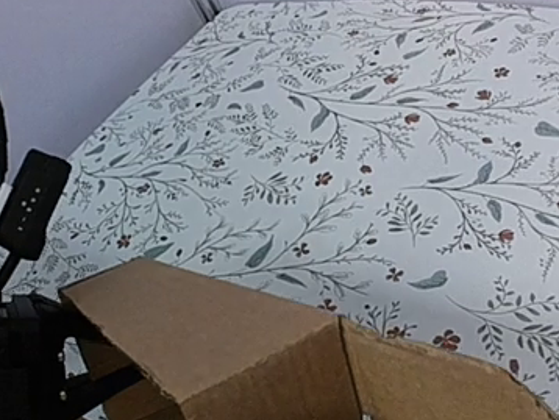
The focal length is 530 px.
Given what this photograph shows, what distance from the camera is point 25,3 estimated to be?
63.7 cm

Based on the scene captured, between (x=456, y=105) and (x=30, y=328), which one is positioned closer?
(x=30, y=328)

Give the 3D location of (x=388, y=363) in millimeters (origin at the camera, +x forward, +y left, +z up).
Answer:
(126, -27, -37)

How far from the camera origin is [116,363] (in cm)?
26.6

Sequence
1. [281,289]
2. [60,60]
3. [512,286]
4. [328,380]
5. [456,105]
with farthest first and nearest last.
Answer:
1. [60,60]
2. [456,105]
3. [281,289]
4. [512,286]
5. [328,380]

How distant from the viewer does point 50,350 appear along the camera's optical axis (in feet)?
0.756

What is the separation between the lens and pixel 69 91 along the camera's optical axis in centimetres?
72.2

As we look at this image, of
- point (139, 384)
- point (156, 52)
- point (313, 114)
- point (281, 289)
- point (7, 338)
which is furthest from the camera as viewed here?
point (156, 52)

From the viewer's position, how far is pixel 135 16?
78.2 cm

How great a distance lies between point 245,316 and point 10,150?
63.6 cm

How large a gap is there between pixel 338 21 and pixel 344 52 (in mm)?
87

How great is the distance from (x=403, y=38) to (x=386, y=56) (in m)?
0.041

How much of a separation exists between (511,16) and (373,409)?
1.805 ft

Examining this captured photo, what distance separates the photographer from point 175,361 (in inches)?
5.29

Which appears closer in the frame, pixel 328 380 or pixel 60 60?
pixel 328 380

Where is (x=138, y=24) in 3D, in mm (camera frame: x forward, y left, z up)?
(790, 217, 297)

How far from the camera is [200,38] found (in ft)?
2.621

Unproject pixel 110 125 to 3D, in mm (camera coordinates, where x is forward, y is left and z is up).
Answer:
(708, 233, 119)

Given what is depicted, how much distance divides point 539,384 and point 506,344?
3.5cm

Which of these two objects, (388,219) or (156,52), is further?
(156,52)

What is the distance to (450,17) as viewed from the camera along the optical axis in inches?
23.05

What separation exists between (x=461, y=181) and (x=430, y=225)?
0.164ft

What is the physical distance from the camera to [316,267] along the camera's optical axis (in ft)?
1.346
